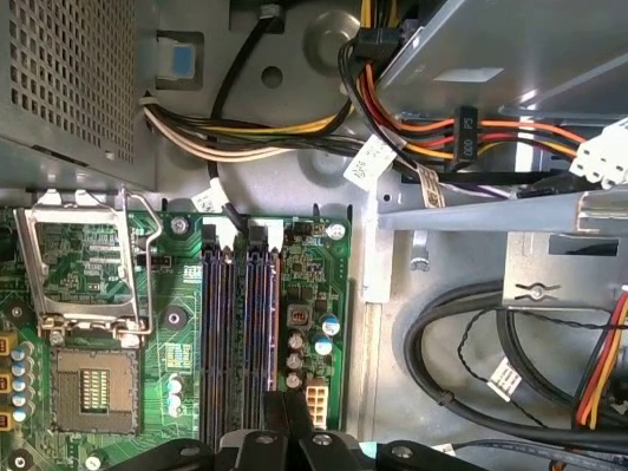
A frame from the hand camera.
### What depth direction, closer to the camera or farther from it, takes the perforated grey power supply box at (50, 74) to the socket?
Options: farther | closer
farther

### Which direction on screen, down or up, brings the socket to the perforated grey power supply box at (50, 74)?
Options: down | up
up

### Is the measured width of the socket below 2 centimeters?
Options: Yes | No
No

